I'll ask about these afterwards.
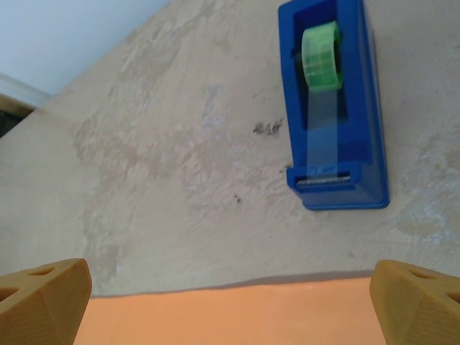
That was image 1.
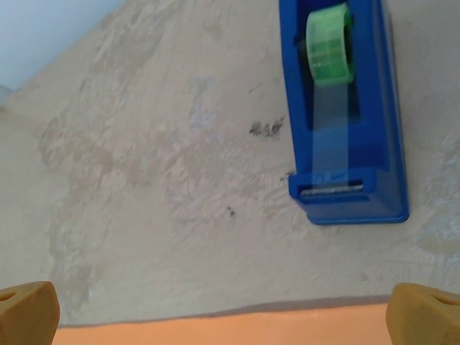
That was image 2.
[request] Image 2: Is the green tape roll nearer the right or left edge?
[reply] right
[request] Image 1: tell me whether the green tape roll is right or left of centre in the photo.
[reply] right
